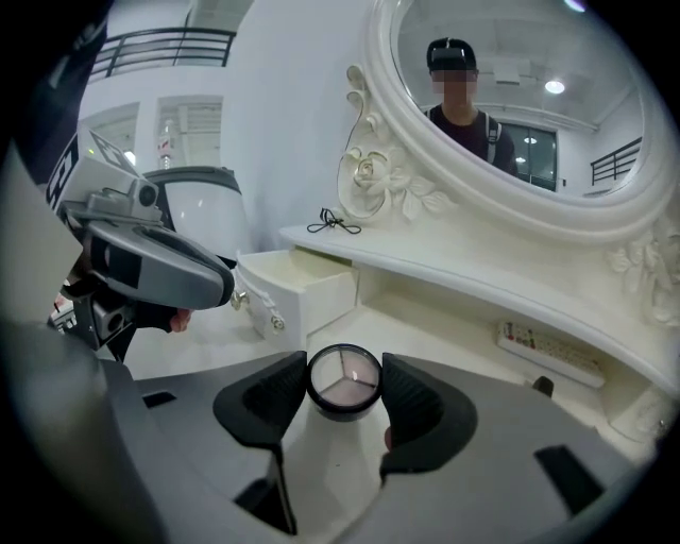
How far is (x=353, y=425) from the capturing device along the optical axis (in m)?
0.10

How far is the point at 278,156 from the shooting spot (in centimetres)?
48.7

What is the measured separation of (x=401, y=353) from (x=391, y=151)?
286 mm

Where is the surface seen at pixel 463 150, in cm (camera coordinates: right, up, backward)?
(14.9, 15.6, -14.2)

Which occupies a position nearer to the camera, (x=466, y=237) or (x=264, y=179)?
(x=466, y=237)

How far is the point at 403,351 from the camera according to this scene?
0.16m

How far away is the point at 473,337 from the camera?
165mm

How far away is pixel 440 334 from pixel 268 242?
0.79m

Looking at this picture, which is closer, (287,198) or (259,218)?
(287,198)

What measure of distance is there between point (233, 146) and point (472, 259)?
1.51 metres

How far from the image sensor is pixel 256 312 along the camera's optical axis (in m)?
0.16

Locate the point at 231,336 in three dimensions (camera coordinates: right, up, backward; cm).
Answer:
(-14.2, -7.6, -17.0)

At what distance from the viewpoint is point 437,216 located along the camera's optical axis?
20.7 cm

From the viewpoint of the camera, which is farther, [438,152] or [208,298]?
[438,152]

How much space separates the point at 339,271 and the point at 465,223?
0.19m

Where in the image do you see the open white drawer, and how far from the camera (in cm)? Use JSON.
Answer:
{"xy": [292, 277], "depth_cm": 28.2}

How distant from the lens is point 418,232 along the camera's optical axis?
23.5 centimetres

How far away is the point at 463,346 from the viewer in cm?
15.5

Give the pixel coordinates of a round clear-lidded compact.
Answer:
[344, 373]
